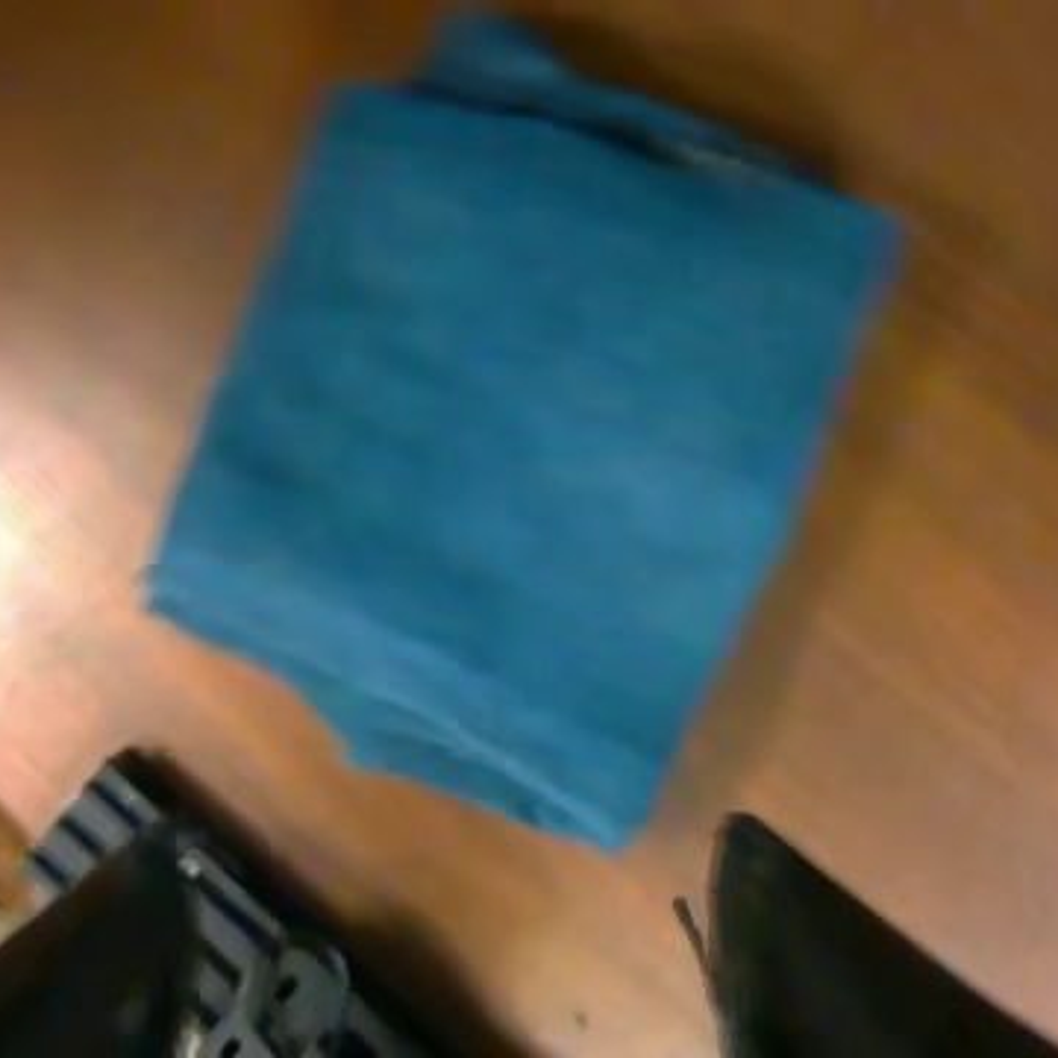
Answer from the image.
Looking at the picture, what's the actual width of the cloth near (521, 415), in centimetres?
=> Maybe 19.0 cm.
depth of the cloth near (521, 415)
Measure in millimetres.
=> The cloth near (521, 415) sits about 310 mm away.
